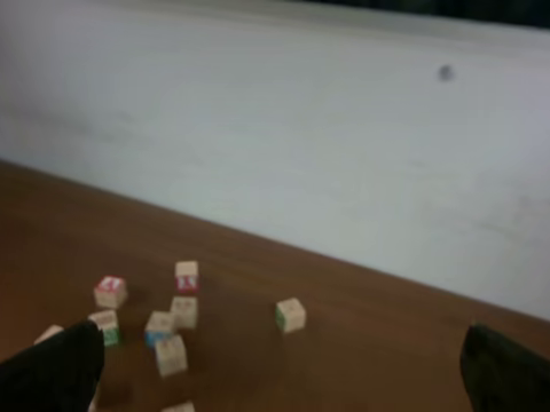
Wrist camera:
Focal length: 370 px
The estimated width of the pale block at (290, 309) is 4.1 centimetres.
